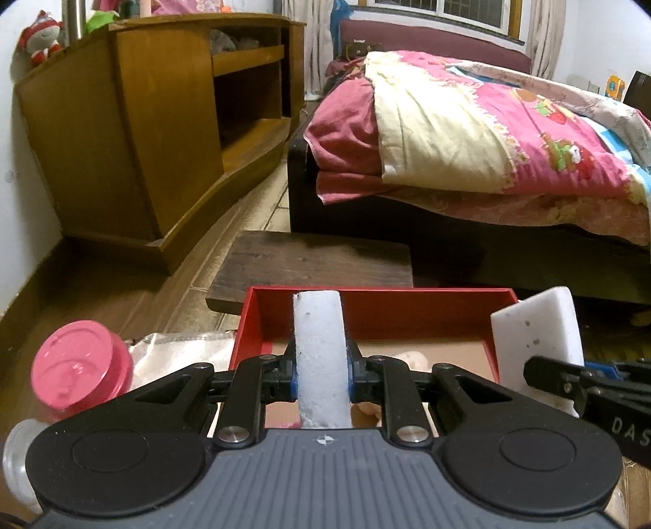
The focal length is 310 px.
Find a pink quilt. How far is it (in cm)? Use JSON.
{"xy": [488, 134], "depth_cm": 33.4}
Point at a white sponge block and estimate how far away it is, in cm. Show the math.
Location: (320, 330)
Edges: (296, 361), (348, 358)
Size in the image = √((348 − 296)² + (361 − 358)²) = 52 px
Actual size ≈ 1.8 cm
Distance from the camera = focal length × actual size ÷ size in the image = 310 × 1.8 ÷ 52 = 10.7 cm
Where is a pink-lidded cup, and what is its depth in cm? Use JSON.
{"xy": [77, 370], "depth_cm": 13.3}
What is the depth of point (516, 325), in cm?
16.0
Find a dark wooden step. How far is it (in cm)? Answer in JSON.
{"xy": [317, 261], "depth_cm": 42.8}
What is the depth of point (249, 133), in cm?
115.6
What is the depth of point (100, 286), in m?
0.70
